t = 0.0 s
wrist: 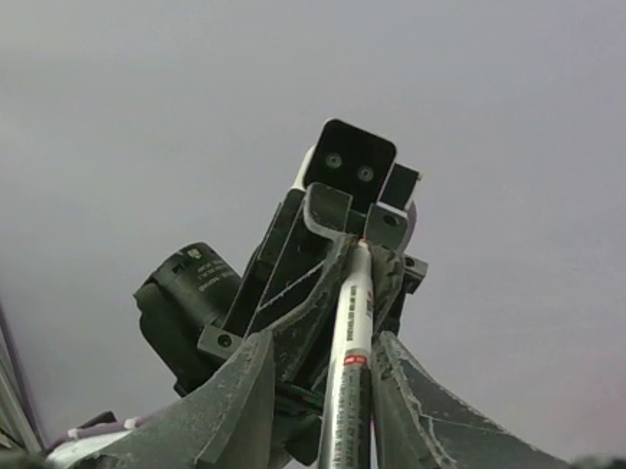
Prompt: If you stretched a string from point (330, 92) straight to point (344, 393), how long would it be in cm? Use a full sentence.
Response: The distance separating point (330, 92) and point (344, 393) is roughly 66 centimeters.

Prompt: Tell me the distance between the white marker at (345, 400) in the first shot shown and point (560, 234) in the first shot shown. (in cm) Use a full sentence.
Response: Measured point to point, the white marker at (345, 400) in the first shot shown and point (560, 234) in the first shot shown are 72 centimeters apart.

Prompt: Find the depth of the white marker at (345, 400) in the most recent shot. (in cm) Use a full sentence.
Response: The white marker at (345, 400) in the most recent shot lies at roughly 13 centimeters from the camera.

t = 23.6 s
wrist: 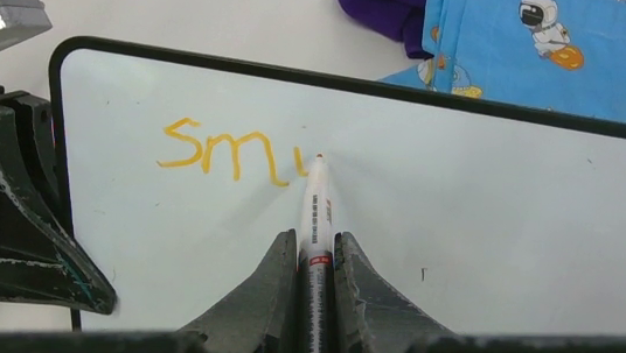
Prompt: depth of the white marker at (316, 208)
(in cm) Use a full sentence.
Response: In this image, the depth of the white marker at (316, 208) is roughly 16 centimeters.

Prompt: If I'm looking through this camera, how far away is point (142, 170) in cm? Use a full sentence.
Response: The distance between the camera and point (142, 170) comes out to 25 centimeters.

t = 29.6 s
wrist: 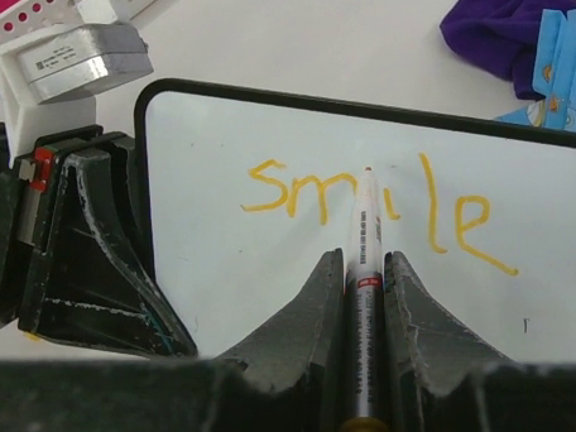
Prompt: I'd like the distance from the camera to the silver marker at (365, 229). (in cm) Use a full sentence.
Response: By my estimate, the silver marker at (365, 229) is 16 centimeters from the camera.

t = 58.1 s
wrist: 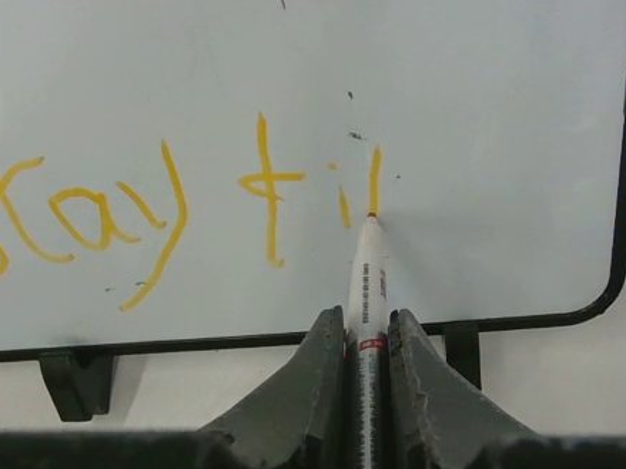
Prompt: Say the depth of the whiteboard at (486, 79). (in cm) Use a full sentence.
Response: The whiteboard at (486, 79) appears at a camera distance of 19 centimeters.

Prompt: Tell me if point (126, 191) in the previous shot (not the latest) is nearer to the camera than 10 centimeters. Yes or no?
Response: No

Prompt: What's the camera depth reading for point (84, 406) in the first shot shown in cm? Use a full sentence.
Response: Point (84, 406) in the first shot shown appears at a camera distance of 81 centimeters.

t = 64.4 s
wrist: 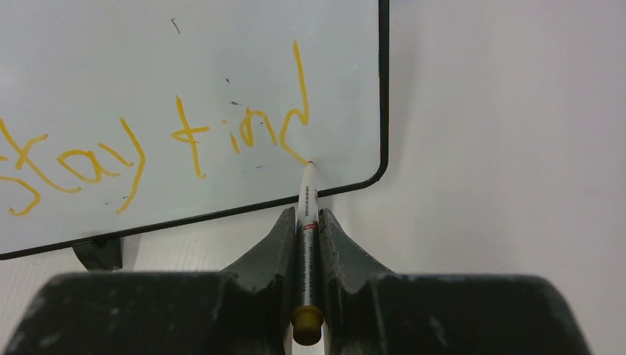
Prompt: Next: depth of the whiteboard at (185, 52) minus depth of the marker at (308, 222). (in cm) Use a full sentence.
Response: The distance from the camera to the whiteboard at (185, 52) exceeds that to the marker at (308, 222) by 4 centimeters.

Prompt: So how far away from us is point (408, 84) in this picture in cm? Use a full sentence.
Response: From the lens, point (408, 84) is about 30 centimeters away.

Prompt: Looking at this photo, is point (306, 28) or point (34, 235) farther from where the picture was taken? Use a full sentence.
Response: Comparing how far point (306, 28) and point (34, 235) are from the camera, the farther is point (34, 235).

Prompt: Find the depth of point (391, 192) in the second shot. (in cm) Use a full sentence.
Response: The camera sees point (391, 192) in the second shot at a depth of 23 centimeters.

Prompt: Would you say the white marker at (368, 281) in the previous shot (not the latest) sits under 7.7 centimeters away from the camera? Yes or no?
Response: No

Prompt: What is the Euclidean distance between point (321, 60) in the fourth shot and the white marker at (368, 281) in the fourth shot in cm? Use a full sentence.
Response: The segment joining point (321, 60) in the fourth shot and the white marker at (368, 281) in the fourth shot has a length of 8 centimeters.

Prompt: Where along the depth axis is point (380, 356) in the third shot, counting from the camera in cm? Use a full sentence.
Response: Point (380, 356) in the third shot has a depth from the camera of 10 centimeters.

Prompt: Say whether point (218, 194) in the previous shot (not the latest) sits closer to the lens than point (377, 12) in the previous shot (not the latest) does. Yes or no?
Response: No

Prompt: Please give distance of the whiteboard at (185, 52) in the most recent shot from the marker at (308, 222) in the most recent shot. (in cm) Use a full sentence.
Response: Measured point to point, the whiteboard at (185, 52) in the most recent shot and the marker at (308, 222) in the most recent shot are 11 centimeters apart.

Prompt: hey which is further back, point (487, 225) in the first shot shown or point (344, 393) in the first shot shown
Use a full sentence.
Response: Between point (487, 225) in the first shot shown and point (344, 393) in the first shot shown, the greater distance from the camera belongs to point (487, 225) in the first shot shown.

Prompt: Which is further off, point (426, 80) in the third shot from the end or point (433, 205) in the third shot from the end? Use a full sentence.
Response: Between point (426, 80) in the third shot from the end and point (433, 205) in the third shot from the end, the more distant from the lens is point (426, 80) in the third shot from the end.

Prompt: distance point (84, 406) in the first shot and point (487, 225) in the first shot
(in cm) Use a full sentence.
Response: Measured in 3D, the distance from point (84, 406) in the first shot to point (487, 225) in the first shot is 57 centimeters.

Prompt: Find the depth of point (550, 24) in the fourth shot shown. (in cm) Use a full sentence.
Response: The camera is separated from point (550, 24) in the fourth shot shown by 18 centimeters.

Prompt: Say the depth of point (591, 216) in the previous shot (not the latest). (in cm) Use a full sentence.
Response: The distance from the camera to point (591, 216) in the previous shot (not the latest) is 21 centimeters.

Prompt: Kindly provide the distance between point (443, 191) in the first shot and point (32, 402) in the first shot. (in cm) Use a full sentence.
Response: Measured in 3D, the distance from point (443, 191) in the first shot to point (32, 402) in the first shot is 60 centimeters.

